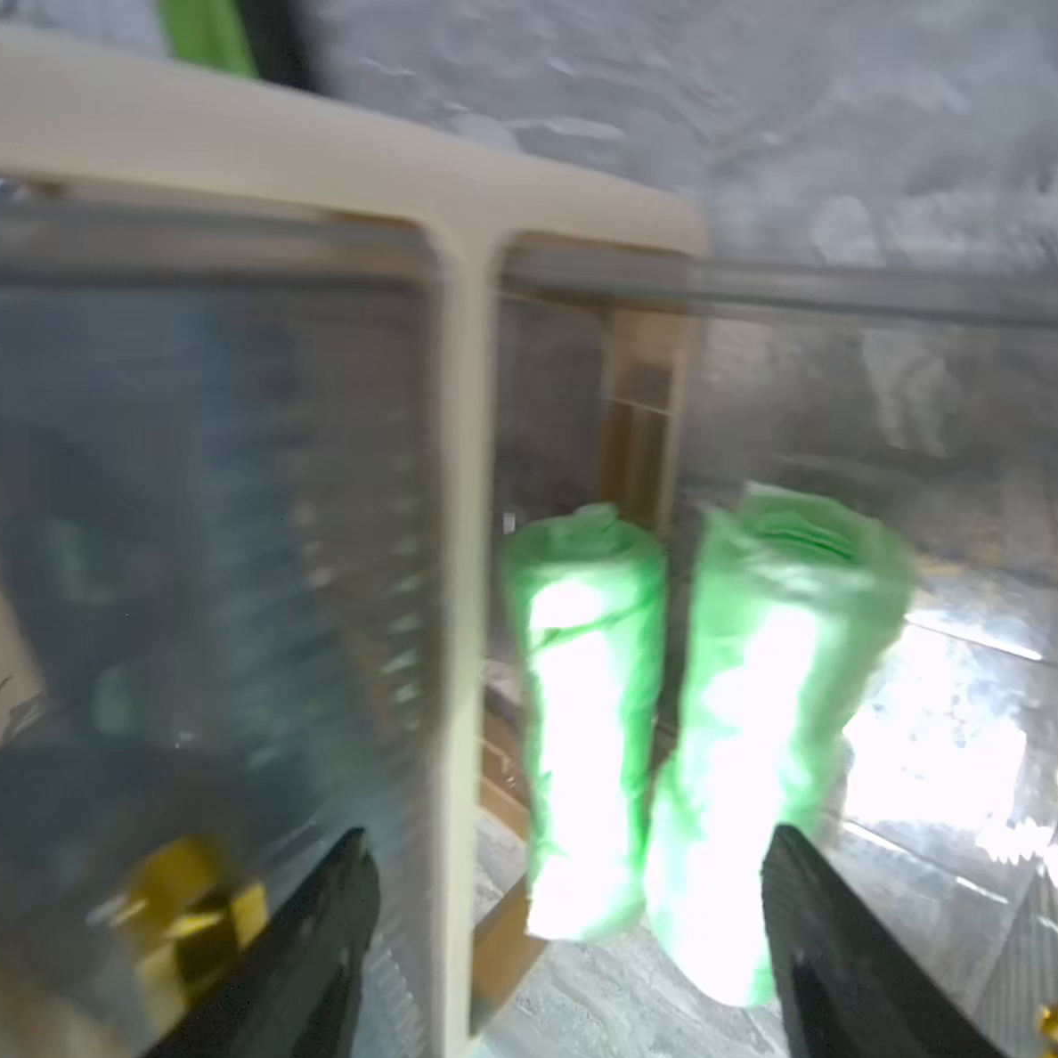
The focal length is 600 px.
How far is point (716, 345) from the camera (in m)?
0.148
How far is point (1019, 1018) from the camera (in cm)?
14.5
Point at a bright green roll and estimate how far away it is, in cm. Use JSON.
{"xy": [580, 565], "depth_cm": 13.0}
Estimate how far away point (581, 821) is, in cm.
14.8
